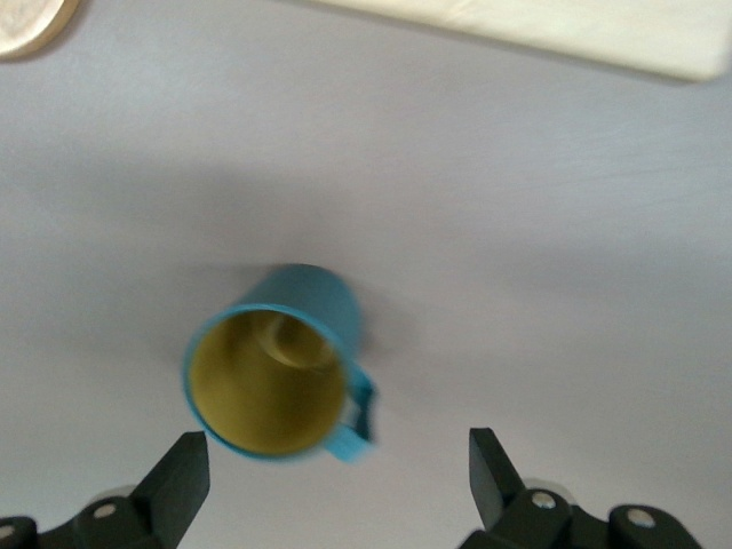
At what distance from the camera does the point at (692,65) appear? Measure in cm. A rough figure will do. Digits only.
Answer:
24
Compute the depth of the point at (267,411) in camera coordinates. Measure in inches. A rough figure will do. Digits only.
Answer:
10
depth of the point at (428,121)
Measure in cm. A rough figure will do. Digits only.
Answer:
26
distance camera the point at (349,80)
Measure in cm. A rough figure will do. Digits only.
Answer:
26
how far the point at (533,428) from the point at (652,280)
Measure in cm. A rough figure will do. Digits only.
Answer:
13
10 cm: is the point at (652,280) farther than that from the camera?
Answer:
Yes
